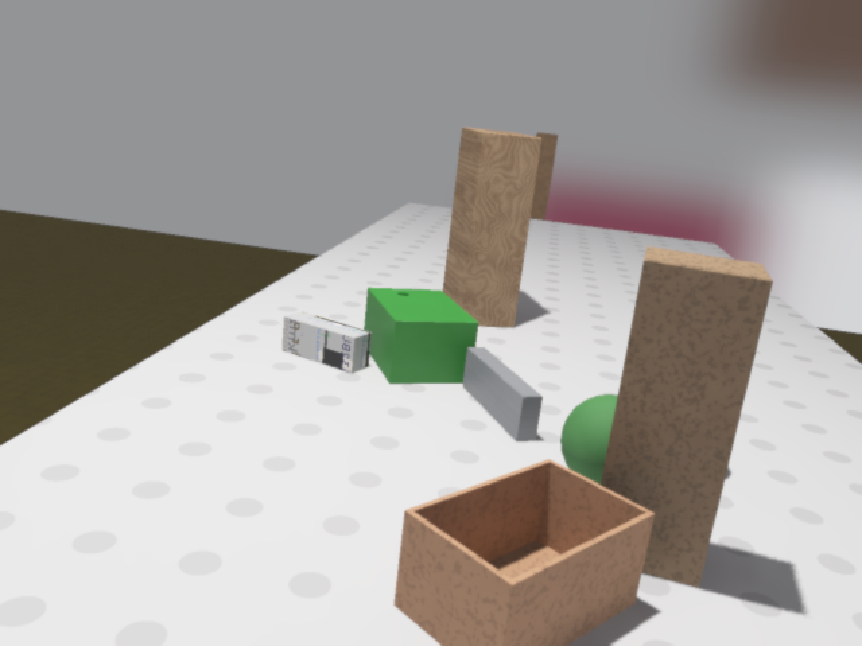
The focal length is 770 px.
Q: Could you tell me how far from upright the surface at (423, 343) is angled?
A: about 0°
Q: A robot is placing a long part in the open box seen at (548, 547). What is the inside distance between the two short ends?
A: about 8.9 cm
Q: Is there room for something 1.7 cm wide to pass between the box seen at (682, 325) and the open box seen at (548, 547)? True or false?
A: false
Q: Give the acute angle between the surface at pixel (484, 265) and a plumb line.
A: about 0°
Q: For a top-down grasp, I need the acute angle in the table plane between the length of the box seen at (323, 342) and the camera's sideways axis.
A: about 32°
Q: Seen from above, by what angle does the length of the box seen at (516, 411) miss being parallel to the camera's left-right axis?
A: about 71°
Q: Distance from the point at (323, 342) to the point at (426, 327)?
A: about 8.5 cm
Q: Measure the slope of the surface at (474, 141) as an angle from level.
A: about 90°
